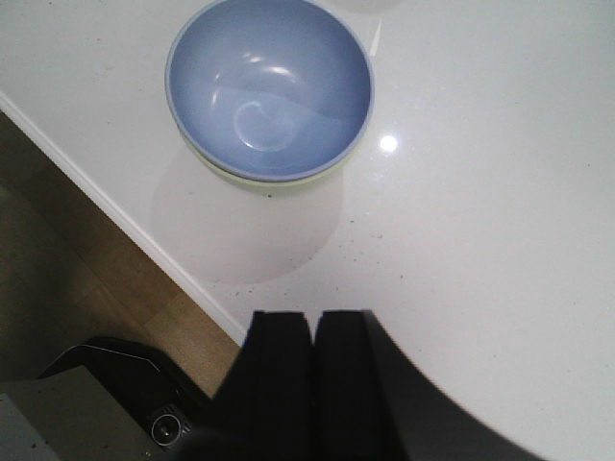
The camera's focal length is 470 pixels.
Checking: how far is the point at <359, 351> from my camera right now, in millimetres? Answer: 98 mm
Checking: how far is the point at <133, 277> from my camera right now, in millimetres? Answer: 1054 mm
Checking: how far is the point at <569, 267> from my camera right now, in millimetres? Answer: 347 mm
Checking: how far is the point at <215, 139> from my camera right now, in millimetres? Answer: 339 mm
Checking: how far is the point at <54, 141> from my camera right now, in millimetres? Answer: 370 mm
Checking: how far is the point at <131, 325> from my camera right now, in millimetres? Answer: 1015 mm
